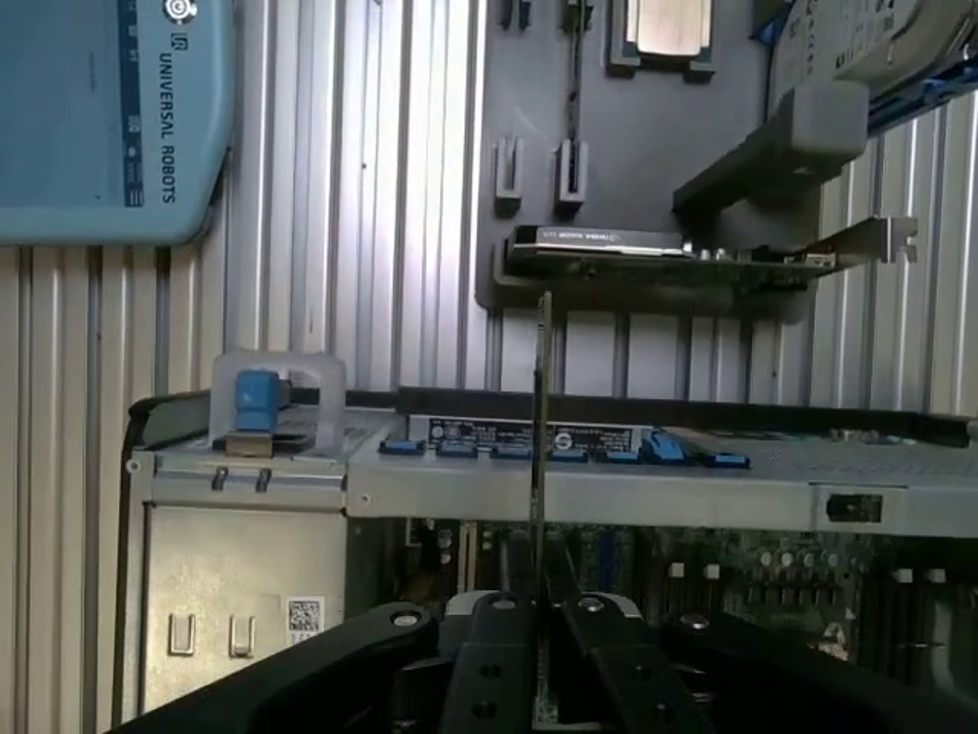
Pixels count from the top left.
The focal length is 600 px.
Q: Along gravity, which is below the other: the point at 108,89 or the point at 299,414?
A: point at 108,89
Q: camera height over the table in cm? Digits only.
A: 37
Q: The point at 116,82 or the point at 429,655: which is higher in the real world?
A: point at 429,655
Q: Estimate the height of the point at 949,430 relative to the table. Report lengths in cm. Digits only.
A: 5
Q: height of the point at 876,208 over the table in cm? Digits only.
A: 0
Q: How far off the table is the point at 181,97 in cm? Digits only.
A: 3
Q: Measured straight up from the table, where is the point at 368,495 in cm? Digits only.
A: 17
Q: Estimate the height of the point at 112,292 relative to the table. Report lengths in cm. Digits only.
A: 0
